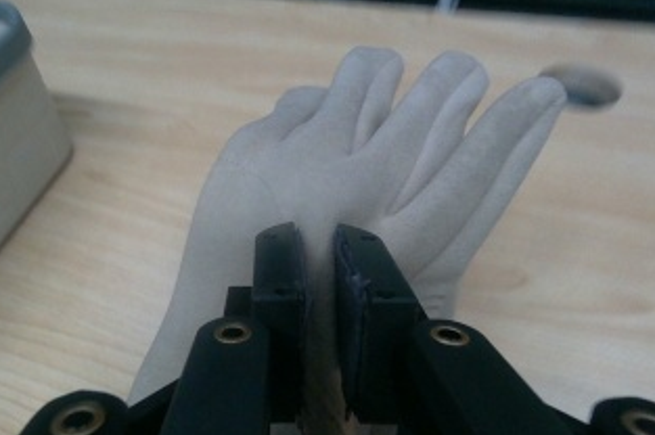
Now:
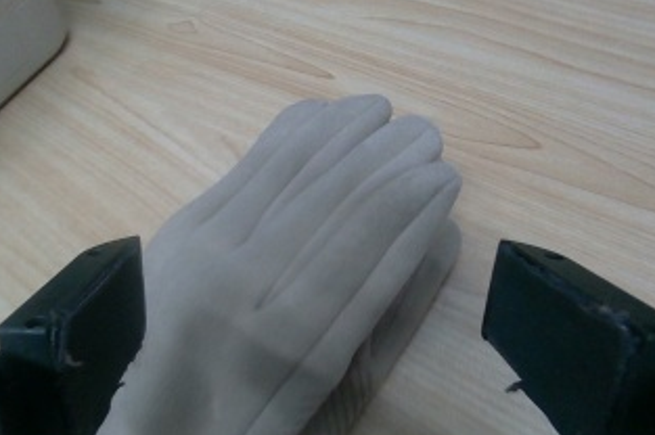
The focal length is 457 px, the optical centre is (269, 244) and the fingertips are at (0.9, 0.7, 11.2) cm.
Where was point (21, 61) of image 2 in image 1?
[43, 172]
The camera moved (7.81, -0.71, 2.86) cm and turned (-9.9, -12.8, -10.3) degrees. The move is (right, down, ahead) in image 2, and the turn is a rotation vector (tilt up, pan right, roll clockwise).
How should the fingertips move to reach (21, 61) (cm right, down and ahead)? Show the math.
Match in image 1: (43, 172)
Lens distortion: small
With the camera's turn undone = (43, 172) rotated by (9.9, 12.8, 10.3) degrees = (174, 67)
Disparity in x = 174 - 21 = 153 px
Pixels from centre = 174 - 269 = -95 px
Depth = (focal length * move right - pixels from centre * move ahead) / disparity = (457 * 7.81 - (-95) * 2.86) / 153 = (3569.17 - (-271.7)) / 153 = 3840.87 / 153 = 25.1 cm
Right of the camera = (x - centre x) * depth / focal length = (21 - 269) * 25.1 / 457 = -13.6 cm
Down from the camera = (y - centre y) * depth / focal length = (61 - 244) * 25.1 / 457 = -10.1 cm
Offset = (right, down, depth) - fingertips = (-13.6, -10.1, 25.1) - (0.9, 0.7, 11.2) = (-14.5, -10.8, 13.9) cm
Would closing now pinch that exact spot? no
